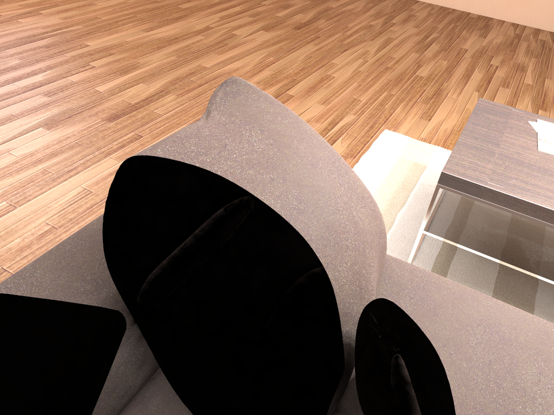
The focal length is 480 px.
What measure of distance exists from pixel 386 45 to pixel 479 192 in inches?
133

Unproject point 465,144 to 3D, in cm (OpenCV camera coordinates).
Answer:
(78, -26, 198)

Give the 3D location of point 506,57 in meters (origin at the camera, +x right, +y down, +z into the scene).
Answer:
(2.33, -1.53, 4.87)

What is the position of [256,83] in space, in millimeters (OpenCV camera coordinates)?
(-154, -942, 3639)

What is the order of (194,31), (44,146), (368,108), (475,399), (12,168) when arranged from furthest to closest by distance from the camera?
(194,31)
(368,108)
(44,146)
(12,168)
(475,399)

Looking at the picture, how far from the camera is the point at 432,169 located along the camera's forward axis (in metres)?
2.88

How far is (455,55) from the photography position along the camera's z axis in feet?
15.5

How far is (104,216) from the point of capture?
87 cm

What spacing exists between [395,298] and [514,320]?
1.01ft

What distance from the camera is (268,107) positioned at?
3.81ft

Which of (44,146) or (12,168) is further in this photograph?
(44,146)

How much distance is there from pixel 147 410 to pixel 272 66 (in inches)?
134

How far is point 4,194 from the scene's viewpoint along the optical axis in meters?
2.27

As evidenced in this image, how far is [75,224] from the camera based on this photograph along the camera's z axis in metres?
2.16

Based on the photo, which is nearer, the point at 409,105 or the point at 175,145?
the point at 175,145

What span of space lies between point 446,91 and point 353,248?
11.1ft

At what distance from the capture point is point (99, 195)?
2.34 m

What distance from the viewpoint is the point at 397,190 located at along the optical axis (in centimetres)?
266

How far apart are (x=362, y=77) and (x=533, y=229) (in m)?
2.29

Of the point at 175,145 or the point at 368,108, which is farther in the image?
the point at 368,108

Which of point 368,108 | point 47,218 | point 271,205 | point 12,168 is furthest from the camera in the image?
point 368,108

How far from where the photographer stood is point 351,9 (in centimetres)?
569

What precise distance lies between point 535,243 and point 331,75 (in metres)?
2.39
